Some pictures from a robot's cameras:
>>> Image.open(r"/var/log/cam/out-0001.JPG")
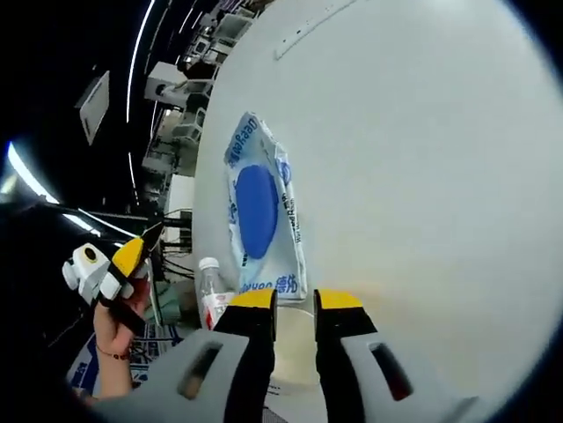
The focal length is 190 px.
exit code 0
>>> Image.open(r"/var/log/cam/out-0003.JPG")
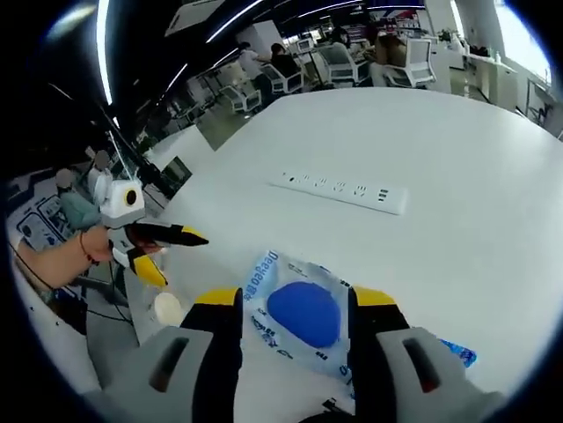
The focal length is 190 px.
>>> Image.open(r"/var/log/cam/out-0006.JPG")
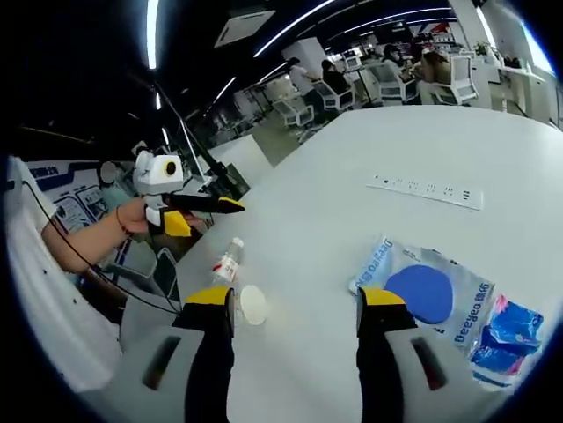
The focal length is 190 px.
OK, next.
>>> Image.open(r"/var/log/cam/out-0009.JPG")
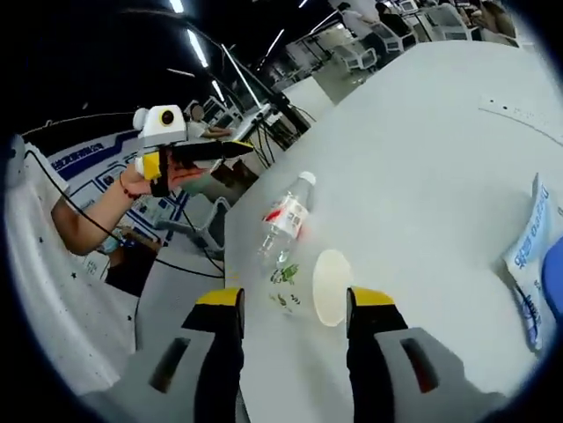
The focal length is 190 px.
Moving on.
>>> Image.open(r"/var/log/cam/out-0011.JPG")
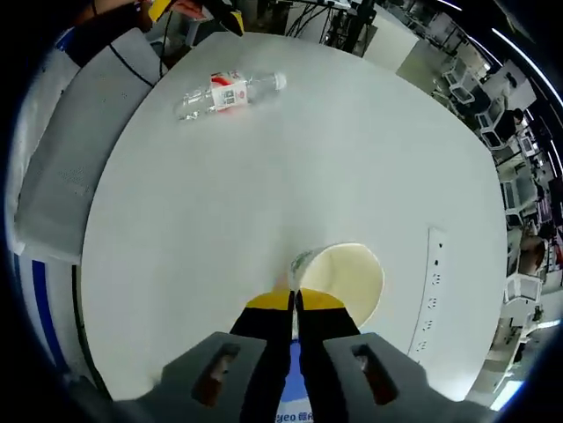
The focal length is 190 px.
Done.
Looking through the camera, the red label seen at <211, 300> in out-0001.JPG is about 200 mm away.
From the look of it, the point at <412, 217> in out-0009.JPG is 176 mm from the camera.
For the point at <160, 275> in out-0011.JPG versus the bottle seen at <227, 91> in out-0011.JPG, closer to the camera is the point at <160, 275> in out-0011.JPG.
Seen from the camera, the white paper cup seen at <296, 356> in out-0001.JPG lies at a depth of 138 mm.
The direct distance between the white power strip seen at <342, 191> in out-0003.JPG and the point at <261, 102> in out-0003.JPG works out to 3111 mm.
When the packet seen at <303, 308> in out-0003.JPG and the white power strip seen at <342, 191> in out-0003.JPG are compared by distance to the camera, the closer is the packet.
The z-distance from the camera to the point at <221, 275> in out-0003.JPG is 319 mm.
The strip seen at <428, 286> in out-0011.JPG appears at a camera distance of 223 mm.
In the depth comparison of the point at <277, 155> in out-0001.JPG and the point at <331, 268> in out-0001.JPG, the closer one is the point at <331, 268> in out-0001.JPG.
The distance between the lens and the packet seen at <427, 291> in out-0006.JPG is 182 mm.
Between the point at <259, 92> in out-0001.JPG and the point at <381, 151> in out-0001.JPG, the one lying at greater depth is the point at <259, 92> in out-0001.JPG.
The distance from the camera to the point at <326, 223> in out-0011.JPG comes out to 227 mm.
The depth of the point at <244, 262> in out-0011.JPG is 199 mm.
